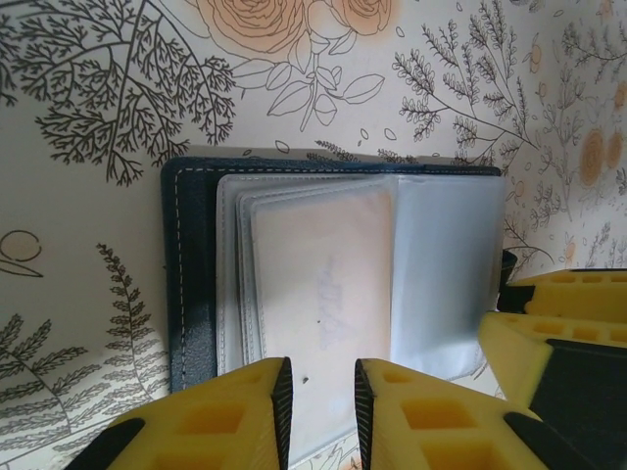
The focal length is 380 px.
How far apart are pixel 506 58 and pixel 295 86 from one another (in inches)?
4.84

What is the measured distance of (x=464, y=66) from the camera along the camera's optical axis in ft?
0.539

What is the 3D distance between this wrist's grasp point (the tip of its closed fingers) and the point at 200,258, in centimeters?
4.5

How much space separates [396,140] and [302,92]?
0.150 ft

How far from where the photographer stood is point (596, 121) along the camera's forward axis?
10.05 inches

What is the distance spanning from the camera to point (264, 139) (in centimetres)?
11.5

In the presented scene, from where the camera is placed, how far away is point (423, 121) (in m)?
0.155

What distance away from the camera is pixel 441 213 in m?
0.156

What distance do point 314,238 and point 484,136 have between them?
0.112m

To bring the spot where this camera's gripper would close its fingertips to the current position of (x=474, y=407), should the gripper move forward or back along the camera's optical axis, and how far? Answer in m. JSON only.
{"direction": "back", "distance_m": 0.028}

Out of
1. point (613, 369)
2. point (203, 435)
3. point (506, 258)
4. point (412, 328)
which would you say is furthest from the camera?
point (506, 258)

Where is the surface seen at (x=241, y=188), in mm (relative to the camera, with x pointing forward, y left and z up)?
(106, 21, 13)

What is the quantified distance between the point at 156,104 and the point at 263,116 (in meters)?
0.030

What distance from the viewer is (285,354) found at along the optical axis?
0.400 ft

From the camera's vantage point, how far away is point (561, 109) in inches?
8.78

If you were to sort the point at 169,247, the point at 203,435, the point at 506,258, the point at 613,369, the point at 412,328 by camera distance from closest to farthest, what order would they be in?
the point at 203,435 < the point at 169,247 < the point at 613,369 < the point at 412,328 < the point at 506,258

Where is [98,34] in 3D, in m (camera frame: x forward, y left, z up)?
(0.086, 0.050, 0.046)

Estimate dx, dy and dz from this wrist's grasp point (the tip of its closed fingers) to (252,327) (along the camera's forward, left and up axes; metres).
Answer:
(0.020, 0.021, 0.007)

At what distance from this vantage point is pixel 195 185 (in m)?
0.100

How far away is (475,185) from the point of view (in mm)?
167

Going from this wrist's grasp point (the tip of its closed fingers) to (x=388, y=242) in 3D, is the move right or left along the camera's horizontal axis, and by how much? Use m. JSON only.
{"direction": "right", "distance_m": 0.025}

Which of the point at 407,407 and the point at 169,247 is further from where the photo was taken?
the point at 169,247

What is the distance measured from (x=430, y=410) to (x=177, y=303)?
0.227 ft

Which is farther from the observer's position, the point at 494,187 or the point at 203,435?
the point at 494,187

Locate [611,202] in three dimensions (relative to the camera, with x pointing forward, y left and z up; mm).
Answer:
(297, -232, 26)

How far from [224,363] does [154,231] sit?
0.044m

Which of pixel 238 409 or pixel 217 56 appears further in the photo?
pixel 217 56
